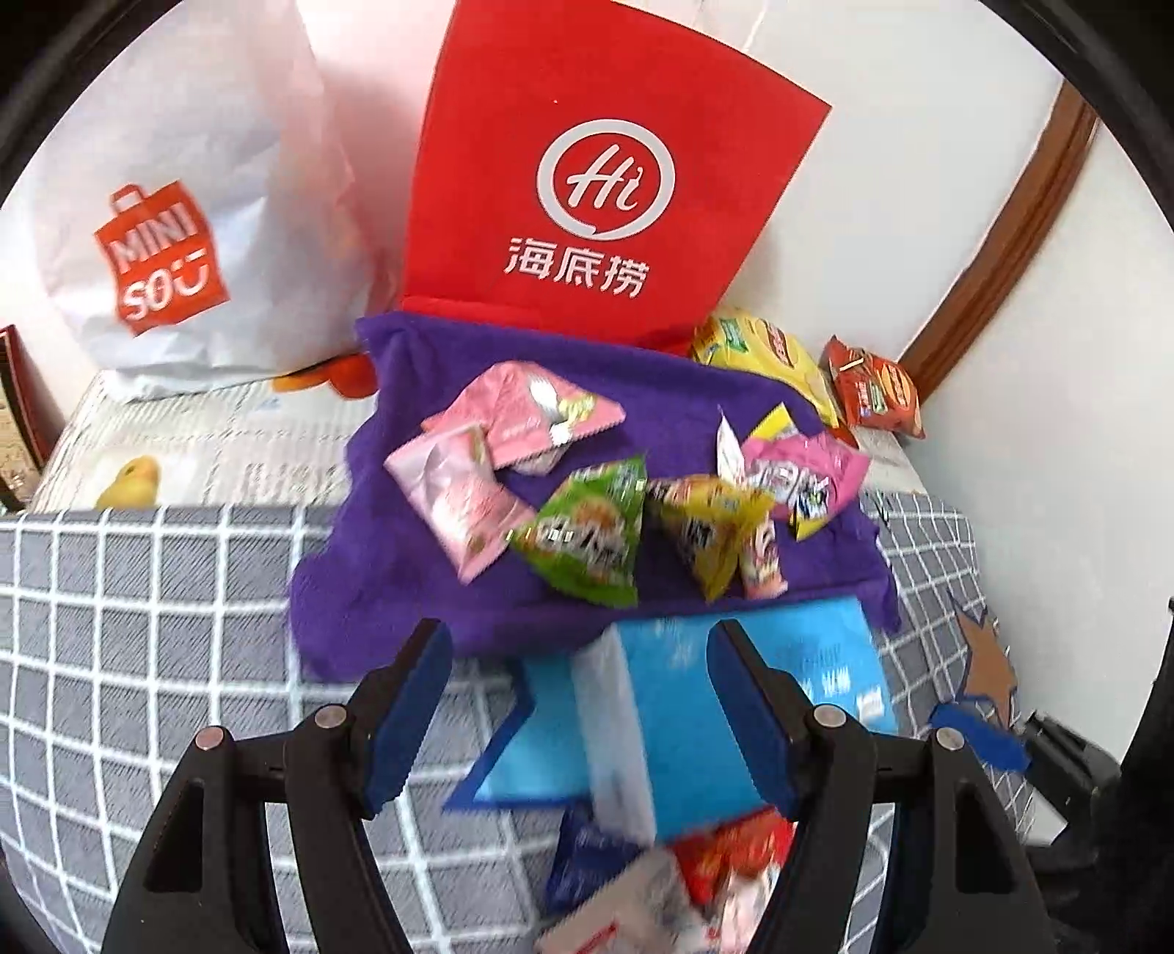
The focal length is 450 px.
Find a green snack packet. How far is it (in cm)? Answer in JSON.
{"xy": [580, 541], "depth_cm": 20.8}
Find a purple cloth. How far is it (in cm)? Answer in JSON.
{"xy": [381, 574], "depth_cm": 16.8}
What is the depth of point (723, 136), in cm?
19.2
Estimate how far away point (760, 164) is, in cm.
20.7
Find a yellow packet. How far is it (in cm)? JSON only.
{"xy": [711, 518], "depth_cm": 23.2}
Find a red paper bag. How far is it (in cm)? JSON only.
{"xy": [605, 164], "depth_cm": 20.9}
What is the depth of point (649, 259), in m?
0.27
